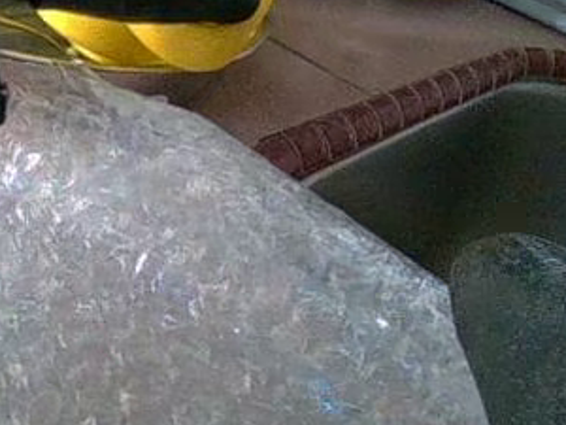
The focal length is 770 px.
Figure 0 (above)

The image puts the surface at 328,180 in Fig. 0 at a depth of 32.4cm.
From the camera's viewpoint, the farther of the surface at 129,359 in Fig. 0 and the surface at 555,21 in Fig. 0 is the surface at 555,21 in Fig. 0.
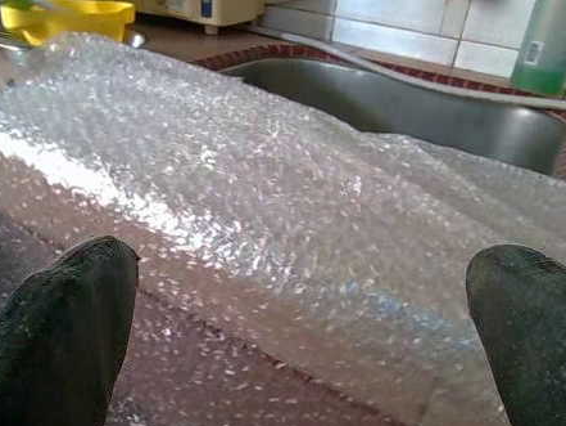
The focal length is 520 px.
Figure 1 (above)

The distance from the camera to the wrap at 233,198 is 27.1cm.
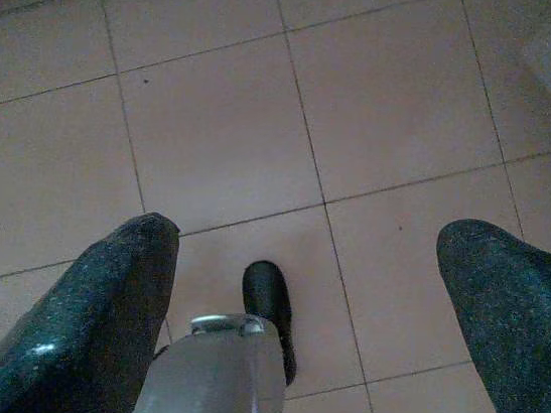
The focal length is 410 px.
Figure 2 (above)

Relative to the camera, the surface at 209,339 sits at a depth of 26.8cm.
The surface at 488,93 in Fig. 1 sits 63.5cm from the camera.
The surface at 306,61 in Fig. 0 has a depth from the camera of 36.8cm.
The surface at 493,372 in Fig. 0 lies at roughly 9.5cm from the camera.
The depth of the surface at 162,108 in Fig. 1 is 36.1cm.
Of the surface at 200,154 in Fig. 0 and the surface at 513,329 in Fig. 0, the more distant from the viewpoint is the surface at 200,154 in Fig. 0.
